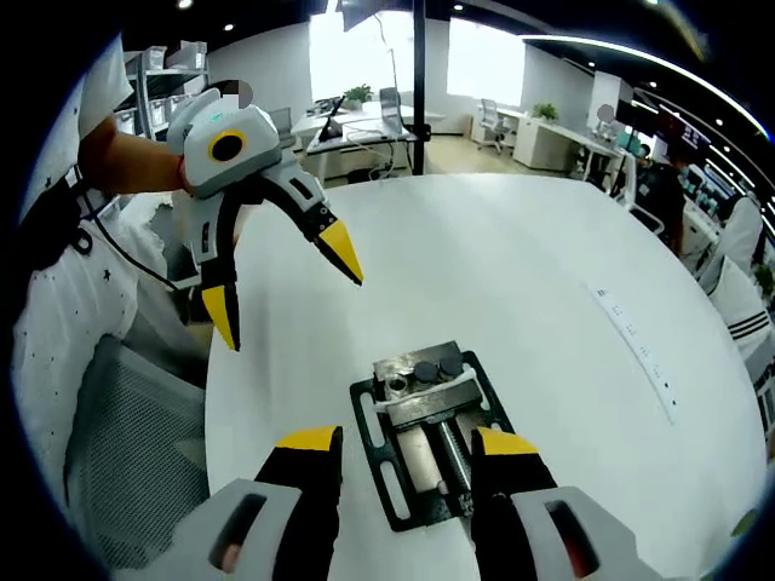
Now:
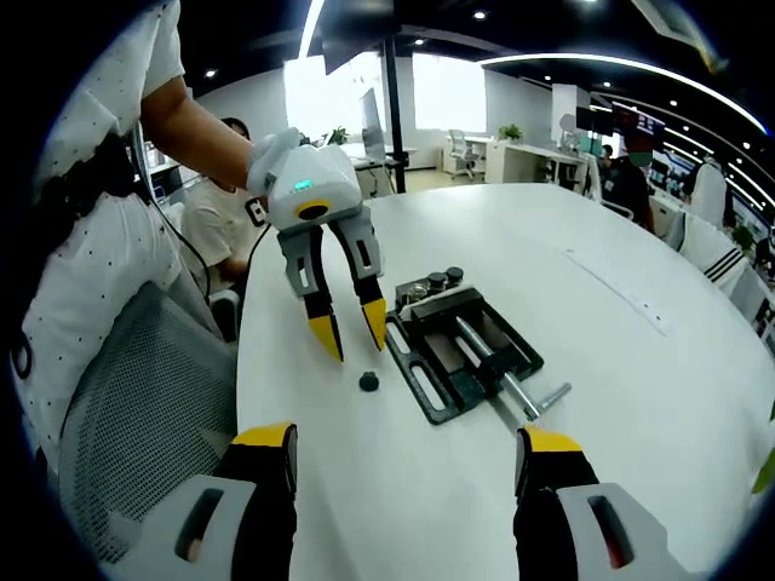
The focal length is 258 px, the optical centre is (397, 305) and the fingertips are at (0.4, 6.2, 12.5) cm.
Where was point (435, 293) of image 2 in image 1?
[419, 390]
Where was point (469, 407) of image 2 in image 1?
[436, 521]
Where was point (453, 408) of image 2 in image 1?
[417, 521]
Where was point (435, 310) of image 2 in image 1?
[415, 416]
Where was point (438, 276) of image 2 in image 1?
[428, 371]
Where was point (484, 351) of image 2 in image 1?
[463, 476]
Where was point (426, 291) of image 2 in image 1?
[408, 384]
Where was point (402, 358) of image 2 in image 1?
[371, 448]
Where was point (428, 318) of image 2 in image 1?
[404, 425]
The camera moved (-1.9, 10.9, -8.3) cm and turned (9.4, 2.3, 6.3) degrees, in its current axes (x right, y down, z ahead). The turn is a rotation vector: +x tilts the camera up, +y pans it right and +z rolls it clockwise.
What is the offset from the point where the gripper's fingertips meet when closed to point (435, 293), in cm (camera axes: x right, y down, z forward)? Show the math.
Match in image 1: (419, 390)
Lens distortion: small
Corrected for the turn = (419, 390) rotated by (-9.4, -2.3, -6.3) degrees = (422, 437)
Shift in y = 437 - 293 = 144 px
Pixels from centre = 437 - 305 = 132 px
Depth = (focal length · move down - pixels from centre · move ahead) / shift = (258 · 10.9 - 132 · (-8.3)) / 144 = (2812.2 - (-1095.6)) / 144 = 3907.8 / 144 = 27.1 cm
Right of the camera = (x - centre x) · depth / focal length = (435 - 397) · 27.1 / 258 = 4.0 cm
Down from the camera = (y - centre y) · depth / focal length = (293 - 305) · 27.1 / 258 = -1.3 cm
From the fingertips = (right, down, depth) - fingertips = (4.0, -1.3, 27.1) - (0.4, 6.2, 12.5) = (3.6, -7.5, 14.6) cm
If I closed now, would that point be between the fingertips? no
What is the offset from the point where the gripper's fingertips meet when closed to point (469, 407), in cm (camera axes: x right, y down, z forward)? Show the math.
Match in image 1: (436, 521)
Lens distortion: too large to triangulate
Depth ≈ 20.8 cm
Right of the camera ≈ 6.3 cm
Down from the camera ≈ 9.0 cm
From the fingertips = (right, down, depth) - fingertips = (6.3, 9.0, 20.8) - (0.4, 6.2, 12.5) = (5.9, 2.8, 8.3) cm
If I closed now, would that point be between the fingertips? no
